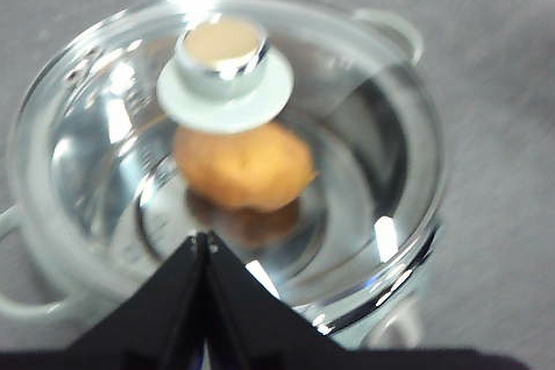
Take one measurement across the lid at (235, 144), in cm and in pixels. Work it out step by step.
Physical span ≈ 24.1 cm
Edges: (12, 136), (441, 153)
Span in the image = sqrt((441 - 12)^2 + (153 - 136)^2) = 429 px
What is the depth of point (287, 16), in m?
0.366
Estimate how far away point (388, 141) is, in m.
0.319
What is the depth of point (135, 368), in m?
0.061
